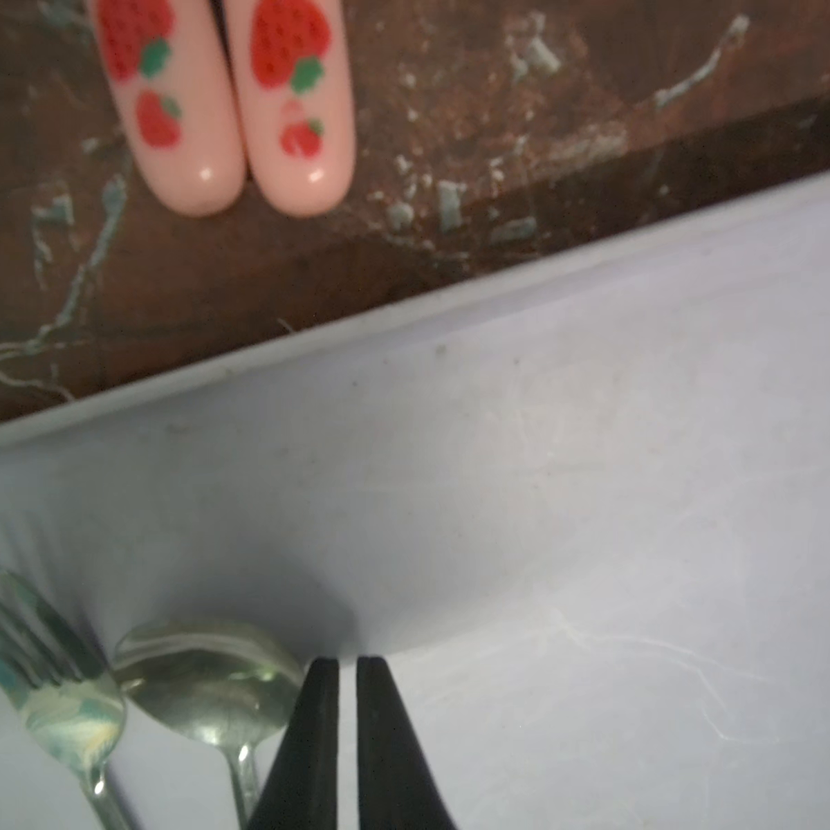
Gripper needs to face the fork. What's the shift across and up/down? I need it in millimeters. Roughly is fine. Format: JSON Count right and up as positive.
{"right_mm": -66, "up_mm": 4}
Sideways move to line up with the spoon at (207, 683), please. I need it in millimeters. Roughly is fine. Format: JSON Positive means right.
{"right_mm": -28}
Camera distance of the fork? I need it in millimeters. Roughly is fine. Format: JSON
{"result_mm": 96}
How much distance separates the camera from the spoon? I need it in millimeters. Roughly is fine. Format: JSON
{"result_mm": 93}
